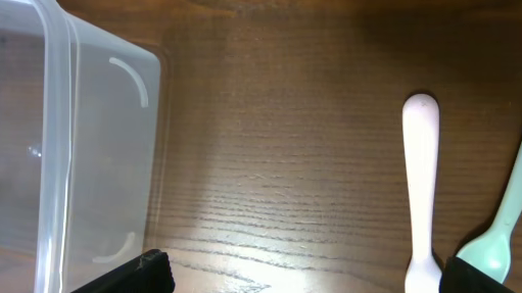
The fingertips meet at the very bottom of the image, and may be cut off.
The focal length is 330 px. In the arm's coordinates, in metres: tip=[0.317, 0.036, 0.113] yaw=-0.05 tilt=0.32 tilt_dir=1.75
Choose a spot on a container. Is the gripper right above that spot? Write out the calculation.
Container: at (94, 131)
Going straight down, the gripper lands at: (316, 190)
Offset right in the image ≈ -0.128 m
Offset up in the image ≈ 0.040 m
Image right, in the arm's axes = (cos(yaw), sin(yaw)) = (cos(-0.05), sin(-0.05)) = (0.999, -0.050)
Image up, in the arm's axes = (-sin(yaw), cos(yaw)) = (0.050, 0.999)
Move = offset right * image right + offset up * image up = -0.128 * (0.999, -0.050) + 0.040 * (0.050, 0.999) = (-0.126, 0.046) m
Target = tip + move = (0.317, 0.036) + (-0.126, 0.046) = (0.191, 0.082) m
Distance to move = sqrt((-0.126)^2 + 0.046^2) = 0.134 m
Lined up (within 0.02 m)? 0.134 >= 0.02, so no
